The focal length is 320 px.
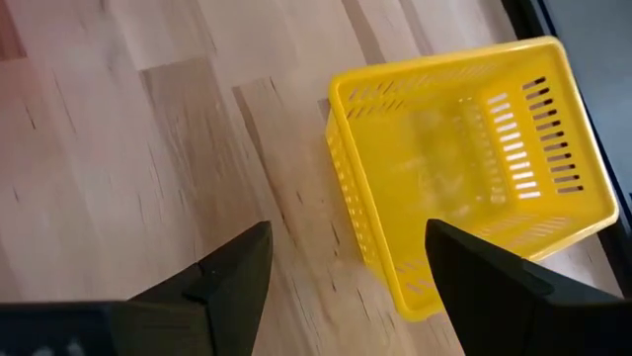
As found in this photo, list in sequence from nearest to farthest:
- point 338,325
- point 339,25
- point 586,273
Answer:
point 338,325 < point 339,25 < point 586,273

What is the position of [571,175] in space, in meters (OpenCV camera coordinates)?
(0.154, -0.002, 0.198)

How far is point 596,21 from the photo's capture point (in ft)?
0.90

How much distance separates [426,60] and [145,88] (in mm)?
147

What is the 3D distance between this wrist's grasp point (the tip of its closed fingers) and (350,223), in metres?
0.09

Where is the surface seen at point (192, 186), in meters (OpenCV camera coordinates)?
(-0.070, 0.004, 0.172)

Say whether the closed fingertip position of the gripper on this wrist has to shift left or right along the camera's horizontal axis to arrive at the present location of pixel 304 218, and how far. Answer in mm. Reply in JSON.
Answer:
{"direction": "left", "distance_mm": 21}

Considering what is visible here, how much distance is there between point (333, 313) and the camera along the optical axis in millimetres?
188

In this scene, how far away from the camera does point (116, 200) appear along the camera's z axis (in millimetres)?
160

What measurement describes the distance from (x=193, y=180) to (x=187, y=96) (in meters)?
0.05

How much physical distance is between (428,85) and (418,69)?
0.03 metres

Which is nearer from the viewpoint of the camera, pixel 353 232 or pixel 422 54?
pixel 353 232

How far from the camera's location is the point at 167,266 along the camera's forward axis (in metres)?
0.16

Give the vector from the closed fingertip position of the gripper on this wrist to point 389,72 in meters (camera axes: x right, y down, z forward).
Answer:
(0.022, -0.069, 0.045)

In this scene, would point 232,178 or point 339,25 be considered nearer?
point 232,178

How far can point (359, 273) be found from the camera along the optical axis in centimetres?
19.6

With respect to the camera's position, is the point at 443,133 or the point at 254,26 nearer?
the point at 254,26

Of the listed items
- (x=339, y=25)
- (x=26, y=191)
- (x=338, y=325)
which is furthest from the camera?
(x=339, y=25)

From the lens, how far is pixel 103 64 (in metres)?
0.17

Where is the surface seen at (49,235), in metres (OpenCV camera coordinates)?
(-0.128, 0.027, 0.150)

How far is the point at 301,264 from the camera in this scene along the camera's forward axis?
0.18m

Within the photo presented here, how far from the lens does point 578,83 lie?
0.25 metres

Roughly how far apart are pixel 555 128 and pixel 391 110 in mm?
102

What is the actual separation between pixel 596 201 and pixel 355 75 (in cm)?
16.4

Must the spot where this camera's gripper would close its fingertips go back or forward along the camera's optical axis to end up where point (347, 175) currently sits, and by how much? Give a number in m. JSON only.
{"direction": "forward", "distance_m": 0.067}

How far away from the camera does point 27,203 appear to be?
5.86 inches

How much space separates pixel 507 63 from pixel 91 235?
0.25 m
